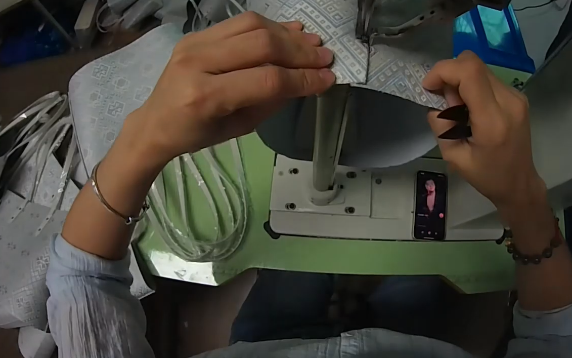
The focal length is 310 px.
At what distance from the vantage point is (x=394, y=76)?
18.9 centimetres

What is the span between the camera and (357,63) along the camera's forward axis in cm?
18.5

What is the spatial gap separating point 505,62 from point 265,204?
29.95 inches

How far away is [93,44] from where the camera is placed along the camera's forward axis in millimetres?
1941

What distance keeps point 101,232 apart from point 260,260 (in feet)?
1.33

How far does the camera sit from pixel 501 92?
15.6cm

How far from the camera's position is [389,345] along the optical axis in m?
0.34

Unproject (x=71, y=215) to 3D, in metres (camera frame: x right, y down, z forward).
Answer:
(-0.213, 0.038, 0.254)

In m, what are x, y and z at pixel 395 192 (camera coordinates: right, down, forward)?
(0.230, 0.030, 0.628)

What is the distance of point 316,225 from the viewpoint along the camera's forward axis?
0.62m

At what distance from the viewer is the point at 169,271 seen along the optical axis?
2.060 feet

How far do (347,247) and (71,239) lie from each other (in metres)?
0.49

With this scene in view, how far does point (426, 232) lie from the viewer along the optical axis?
23.28 inches

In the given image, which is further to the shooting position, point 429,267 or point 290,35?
point 429,267

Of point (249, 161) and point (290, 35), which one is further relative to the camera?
point (249, 161)

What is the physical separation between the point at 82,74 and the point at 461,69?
0.74 metres

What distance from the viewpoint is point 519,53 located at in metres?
0.69

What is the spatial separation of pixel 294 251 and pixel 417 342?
319 millimetres

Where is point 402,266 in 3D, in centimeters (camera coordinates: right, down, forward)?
(23.8, 18.3, 59.3)

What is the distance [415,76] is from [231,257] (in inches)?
20.78
